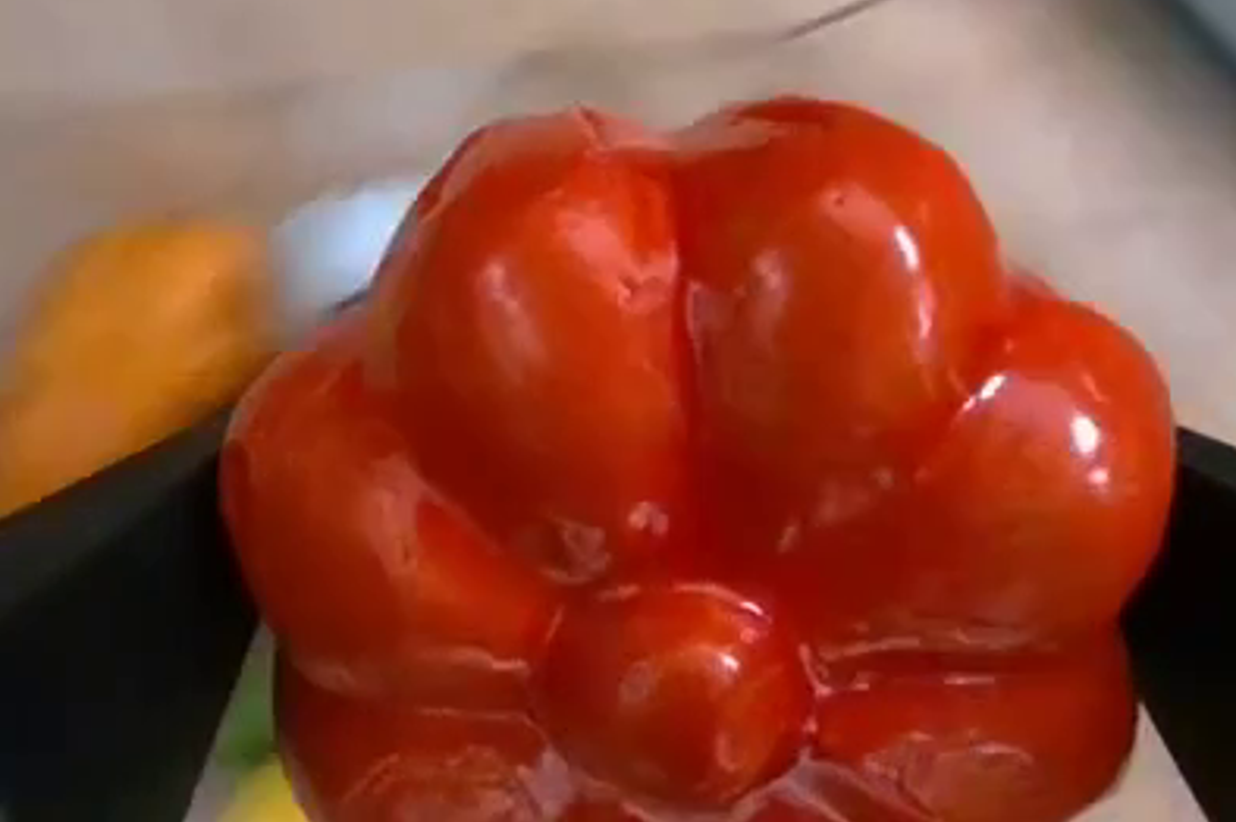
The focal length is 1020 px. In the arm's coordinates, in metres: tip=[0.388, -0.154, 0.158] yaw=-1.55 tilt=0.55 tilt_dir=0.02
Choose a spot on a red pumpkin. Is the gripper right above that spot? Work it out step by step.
Red pumpkin: pixel (697, 453)
Where the gripper would land: (683, 443)
Offset right in the image ~ -0.002 m
Offset up in the image ~ -0.002 m
Image right, in the arm's axes = (cos(yaw), sin(yaw)) = (cos(-1.55), sin(-1.55)) = (0.021, -1.000)
Image up, in the arm's axes = (-sin(yaw), cos(yaw)) = (1.000, 0.021)
Move = offset right * image right + offset up * image up = -0.002 * (0.021, -1.000) + (-0.002) * (1.000, 0.021) = (-0.002, 0.002) m
Target = tip + move = (0.388, -0.154) + (-0.002, 0.002) = (0.386, -0.152) m
Length of the move = sqrt((-0.002)**2 + 0.002**2) = 0.003 m
Lined up (within 0.02 m)? 0.003 < 0.02, so yes
